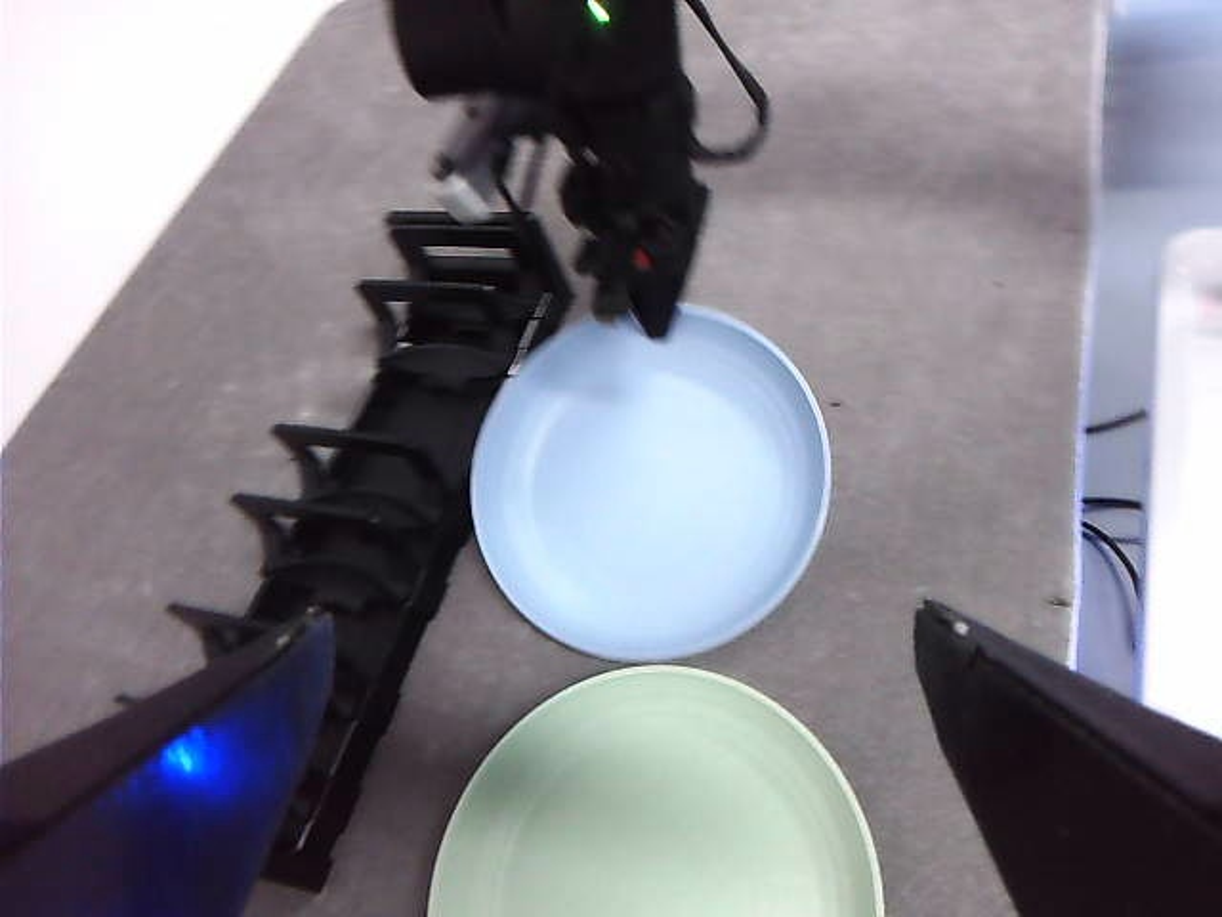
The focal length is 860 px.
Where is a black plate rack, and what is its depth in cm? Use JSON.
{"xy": [358, 549], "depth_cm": 52.3}
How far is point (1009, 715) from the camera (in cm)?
10.6
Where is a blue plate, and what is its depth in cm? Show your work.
Position in the image: (652, 476)
Opposite edges: (475, 513), (830, 459)
Span in pixels = √((830 - 475)² + (513 - 459)²) = 359 px
True span ≈ 20.9 cm
Depth = focal length × true span / span in pixels = 860 × 20.9 / 359 = 50.1 cm
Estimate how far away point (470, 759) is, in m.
0.460
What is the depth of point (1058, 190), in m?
0.549
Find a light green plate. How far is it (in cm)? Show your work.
Position in the image: (659, 791)
Opposite edges: (466, 791), (850, 791)
Span in pixels = 850 - 466 = 384 px
True span ≈ 18.2 cm
Depth = focal length × true span / span in pixels = 860 × 18.2 / 384 = 40.8 cm
